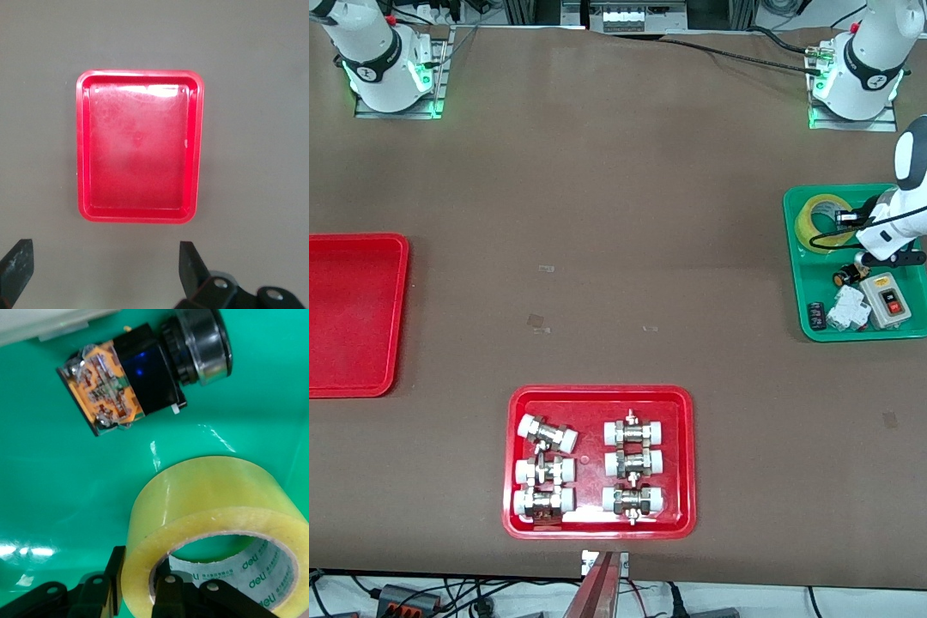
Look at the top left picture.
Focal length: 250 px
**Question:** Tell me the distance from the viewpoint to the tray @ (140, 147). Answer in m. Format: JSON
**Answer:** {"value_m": 0.561}

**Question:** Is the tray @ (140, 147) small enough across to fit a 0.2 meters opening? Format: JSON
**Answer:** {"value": false}

